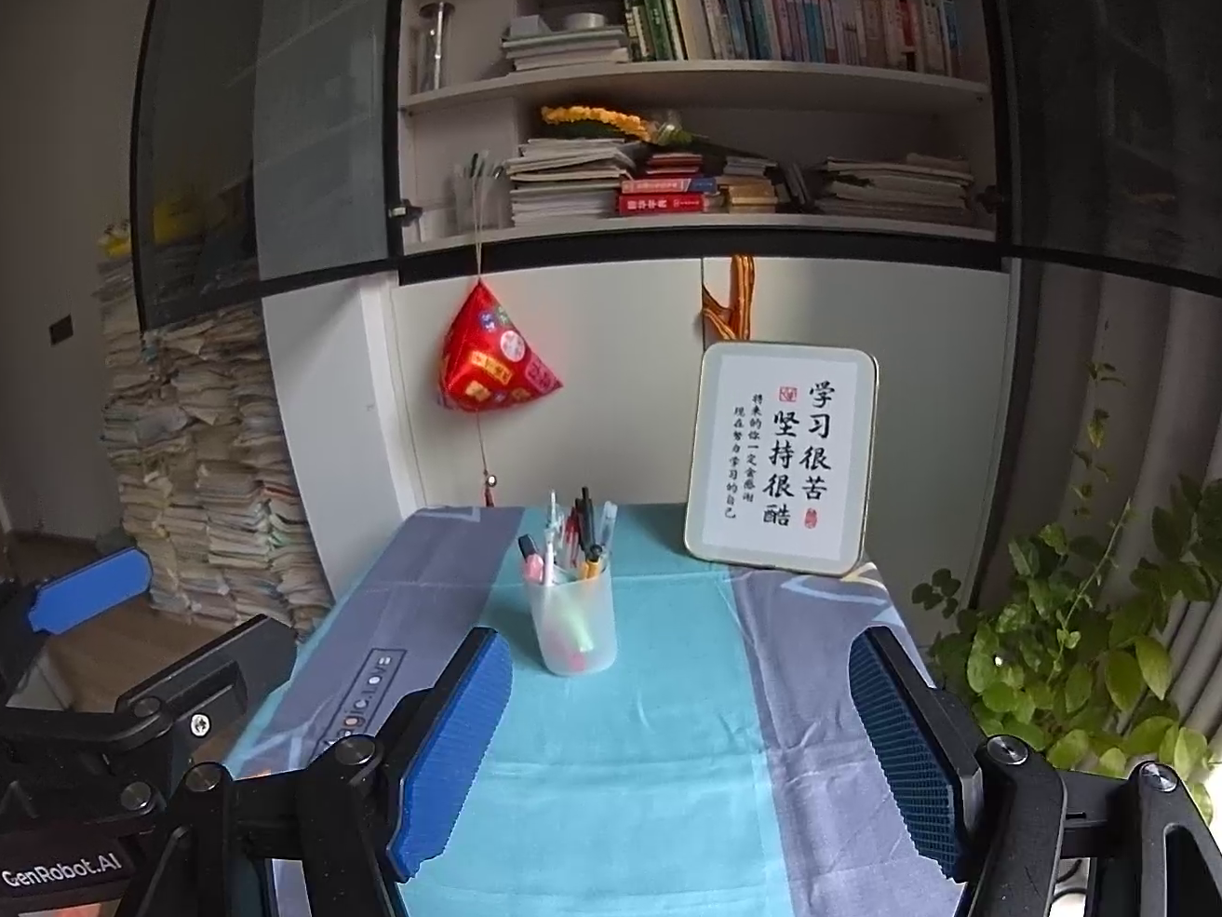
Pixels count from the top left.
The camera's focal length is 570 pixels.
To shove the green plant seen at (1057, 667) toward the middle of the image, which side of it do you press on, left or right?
right
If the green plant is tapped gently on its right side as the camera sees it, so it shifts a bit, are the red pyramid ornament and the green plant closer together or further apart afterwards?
closer together
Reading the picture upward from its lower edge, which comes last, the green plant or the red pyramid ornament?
the red pyramid ornament
